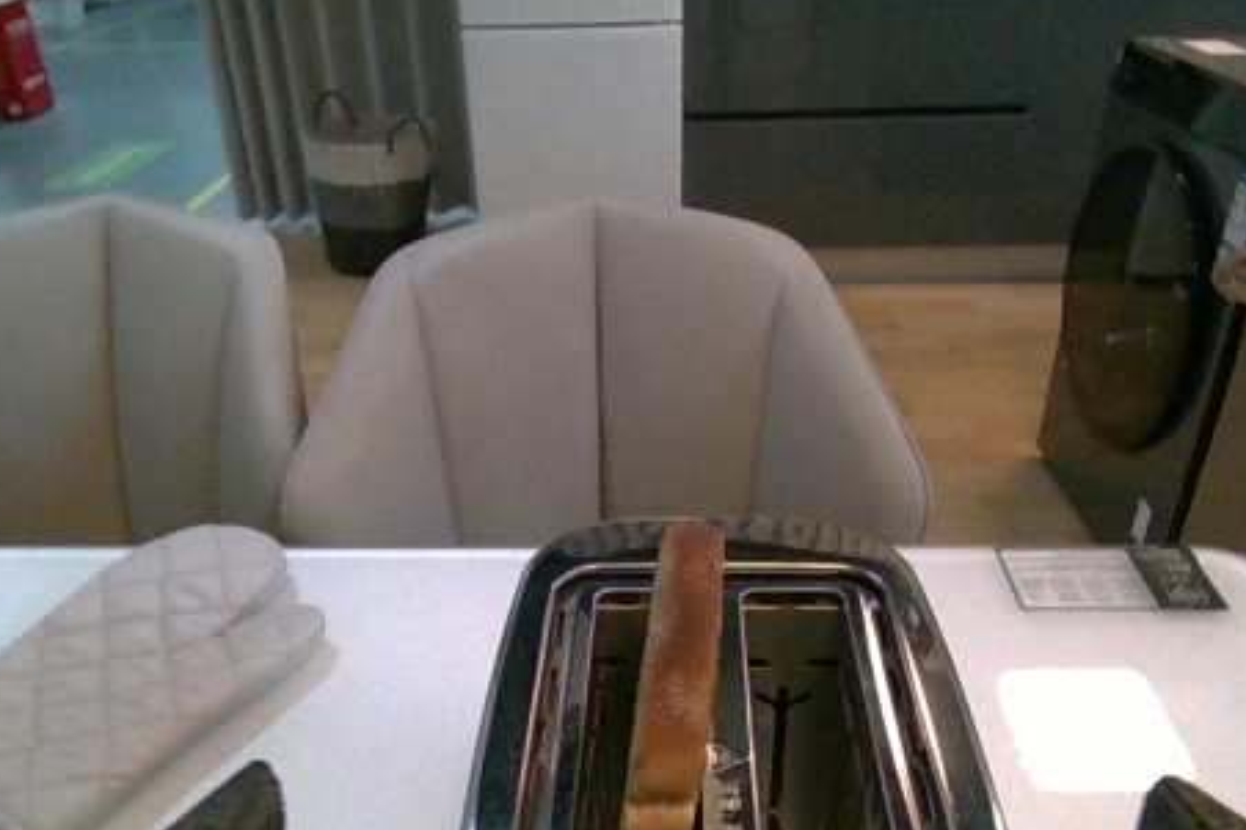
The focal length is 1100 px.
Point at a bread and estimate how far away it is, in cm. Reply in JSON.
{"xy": [673, 718], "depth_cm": 29.7}
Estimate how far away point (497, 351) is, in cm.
89.2
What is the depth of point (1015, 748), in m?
0.602
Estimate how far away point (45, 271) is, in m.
0.942
